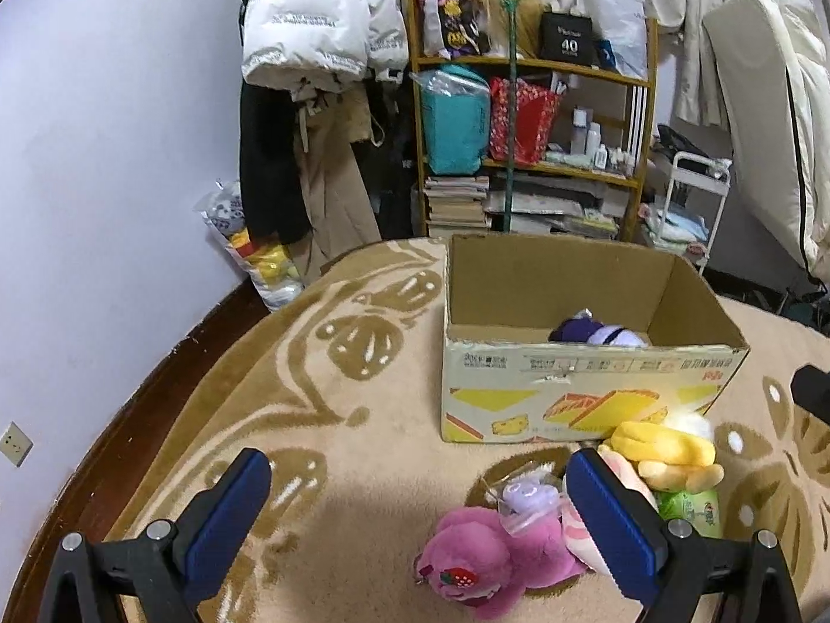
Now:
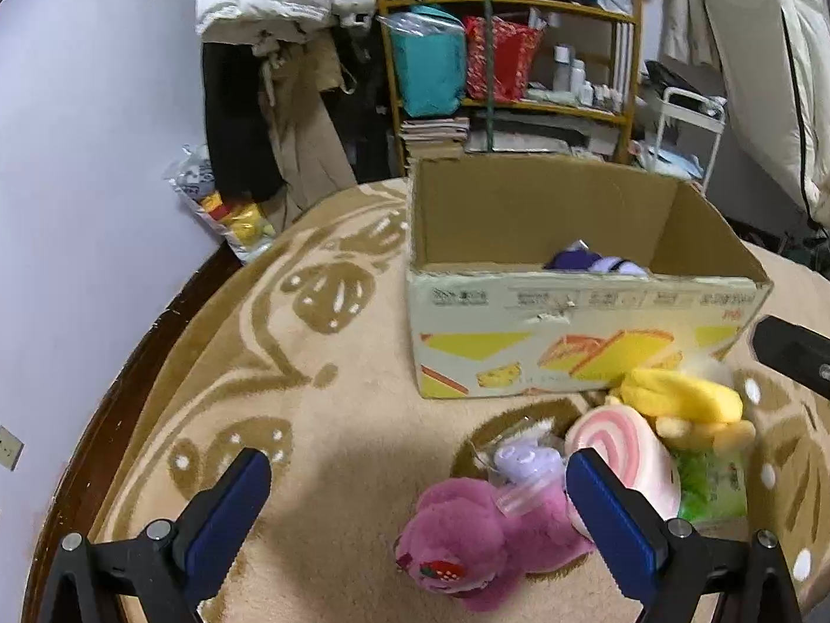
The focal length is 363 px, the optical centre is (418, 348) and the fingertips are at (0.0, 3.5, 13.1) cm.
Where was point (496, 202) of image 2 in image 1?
[514, 275]
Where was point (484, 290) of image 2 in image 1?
[504, 356]
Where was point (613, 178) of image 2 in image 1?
[617, 255]
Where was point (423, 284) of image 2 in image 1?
[456, 349]
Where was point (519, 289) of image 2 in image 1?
[531, 357]
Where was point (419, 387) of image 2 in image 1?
[442, 431]
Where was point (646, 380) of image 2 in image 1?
[633, 431]
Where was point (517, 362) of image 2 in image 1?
[526, 414]
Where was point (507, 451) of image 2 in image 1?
[514, 487]
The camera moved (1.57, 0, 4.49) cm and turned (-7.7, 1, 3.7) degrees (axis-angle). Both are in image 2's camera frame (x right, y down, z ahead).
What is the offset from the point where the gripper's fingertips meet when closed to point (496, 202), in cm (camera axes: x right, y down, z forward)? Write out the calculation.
Match in image 1: (514, 275)
Lens distortion: too large to triangulate
Depth ~ 27.7 cm
Right of the camera ~ 6.4 cm
Down from the camera ~ -12.0 cm
From the fingertips = (right, down, depth) - fingertips = (6.4, -12.0, 27.7) - (0.0, 3.5, 13.1) = (6.4, -15.5, 14.6) cm
Between the fingers? no
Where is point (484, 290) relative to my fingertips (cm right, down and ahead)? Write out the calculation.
Match in image 1: (504, 356)
Lens distortion: small
With the camera's turn undone = (504, 356) rotated by (7.7, -1, -3.7) degrees = (497, 302)
Parallax in x = 497 - 484 = 13 px
Pixels from centre = 497 - 418 = 79 px
Depth = (focal length * move right - pixels from centre * move ahead) / parallax = (363 * 1.57 - 79 * 4.49) / 13 = (569.91 - 354.71) / 13 = 215.2 / 13 = 16.6 cm
Right of the camera = (x - centre x) * depth / focal length = (484 - 418) * 16.6 / 363 = 3.0 cm
Down from the camera = (y - centre y) * depth / focal length = (290 - 348) * 16.6 / 363 = -2.7 cm
From the fingertips = (right, down, depth) - fingertips = (3.0, -2.7, 16.6) - (0.0, 3.5, 13.1) = (3.0, -6.2, 3.5) cm
Between the fingers? no
